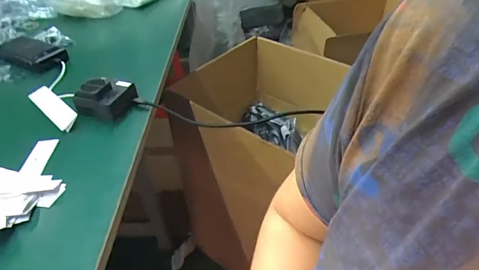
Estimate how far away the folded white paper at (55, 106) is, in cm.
58.5
